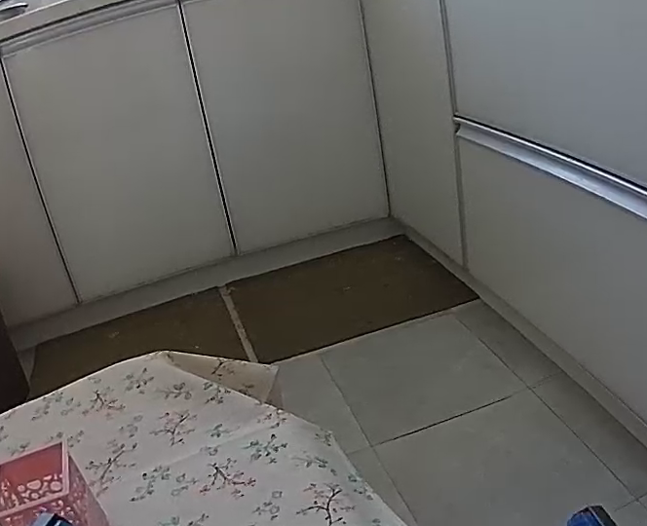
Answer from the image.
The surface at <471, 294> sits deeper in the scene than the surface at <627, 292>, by 562 millimetres.
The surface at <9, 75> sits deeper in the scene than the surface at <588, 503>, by 391 millimetres.
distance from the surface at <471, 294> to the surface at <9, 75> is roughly 1108 millimetres
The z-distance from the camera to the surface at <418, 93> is 1174 millimetres.
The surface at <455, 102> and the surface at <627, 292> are 490 millimetres apart.
